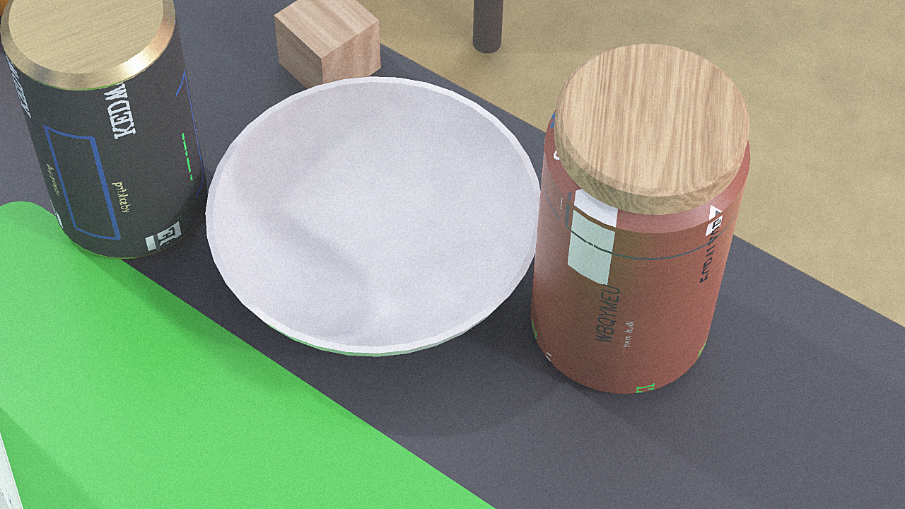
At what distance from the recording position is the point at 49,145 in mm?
696

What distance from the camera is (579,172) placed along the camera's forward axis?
61.7 cm

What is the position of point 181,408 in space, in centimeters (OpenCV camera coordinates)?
(-10.9, 6.2, 71.8)

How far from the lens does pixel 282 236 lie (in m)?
0.758

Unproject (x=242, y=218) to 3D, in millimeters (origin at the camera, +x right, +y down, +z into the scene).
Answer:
(-88, -15, 748)

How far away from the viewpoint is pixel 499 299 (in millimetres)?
707

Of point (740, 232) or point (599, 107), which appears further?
point (740, 232)

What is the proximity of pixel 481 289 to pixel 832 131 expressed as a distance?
1.013 m

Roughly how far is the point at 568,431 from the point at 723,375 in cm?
7.0

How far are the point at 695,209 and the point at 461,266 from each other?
15.5 cm

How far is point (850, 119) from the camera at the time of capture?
1688 mm

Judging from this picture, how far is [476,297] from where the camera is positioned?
2.405ft

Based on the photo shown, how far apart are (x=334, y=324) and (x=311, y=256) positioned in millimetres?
37

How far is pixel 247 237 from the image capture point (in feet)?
2.449

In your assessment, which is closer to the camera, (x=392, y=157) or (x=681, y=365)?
(x=681, y=365)

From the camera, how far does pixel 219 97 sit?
80.6cm
